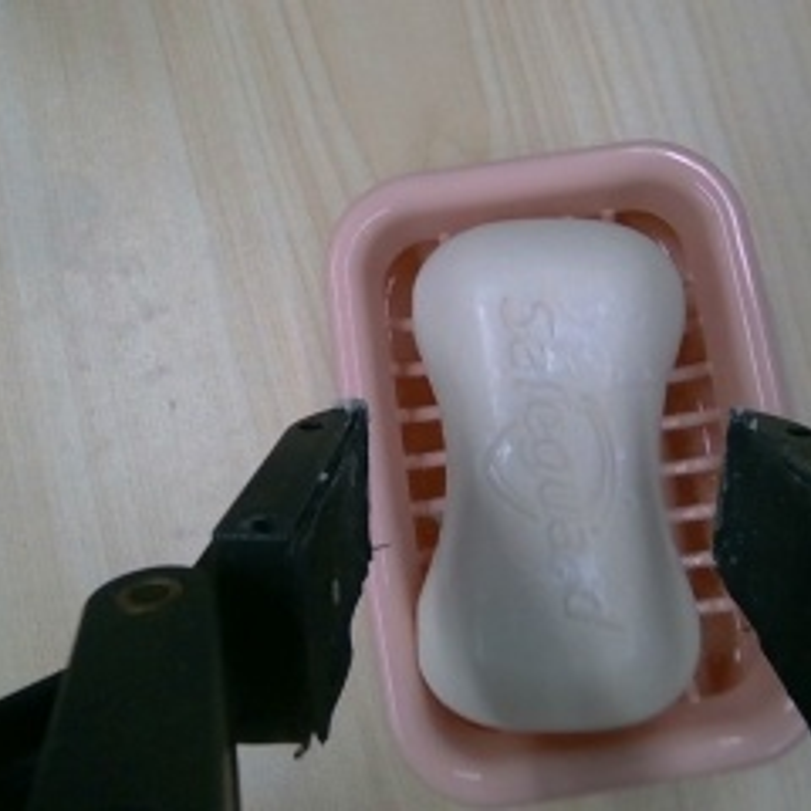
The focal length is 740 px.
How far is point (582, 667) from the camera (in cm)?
12.2
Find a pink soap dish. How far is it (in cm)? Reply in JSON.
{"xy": [650, 187], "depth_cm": 14.9}
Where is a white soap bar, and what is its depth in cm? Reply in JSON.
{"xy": [555, 599], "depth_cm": 12.2}
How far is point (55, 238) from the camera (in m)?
0.180
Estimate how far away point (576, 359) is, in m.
0.125
